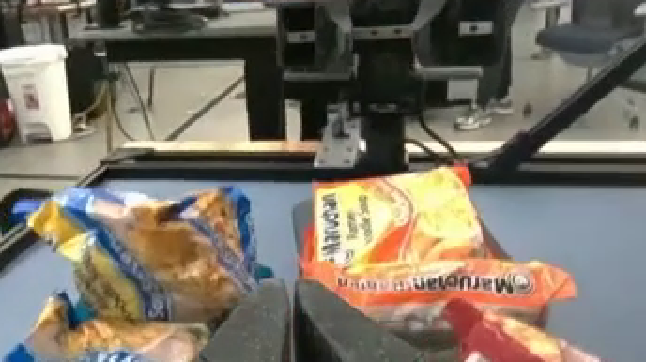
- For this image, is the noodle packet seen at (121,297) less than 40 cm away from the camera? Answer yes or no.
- yes
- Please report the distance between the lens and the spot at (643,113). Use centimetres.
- about 342.1 cm
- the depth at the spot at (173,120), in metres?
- about 4.004 m
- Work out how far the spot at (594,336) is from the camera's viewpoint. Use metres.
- about 0.464 m
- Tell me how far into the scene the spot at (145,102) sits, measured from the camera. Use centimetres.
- about 440.0 cm
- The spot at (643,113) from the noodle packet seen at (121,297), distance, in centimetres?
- about 356.8 cm
